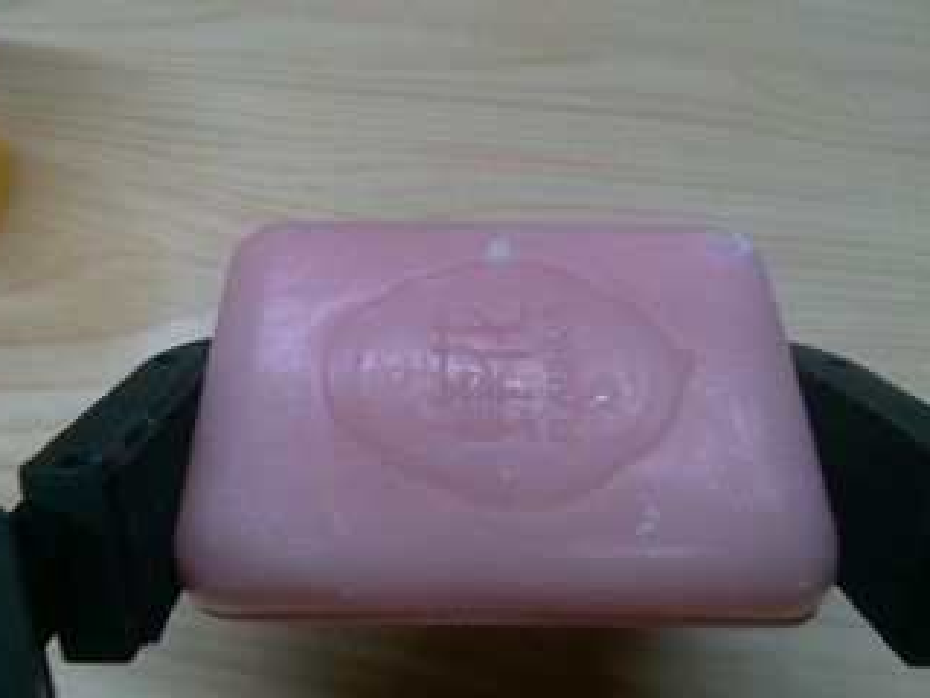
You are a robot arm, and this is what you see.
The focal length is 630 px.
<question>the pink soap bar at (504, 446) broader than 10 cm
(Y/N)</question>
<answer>N.</answer>
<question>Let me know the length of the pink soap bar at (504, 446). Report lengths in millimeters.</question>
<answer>73 mm.</answer>
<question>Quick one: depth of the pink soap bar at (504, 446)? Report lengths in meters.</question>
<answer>0.072 m.</answer>
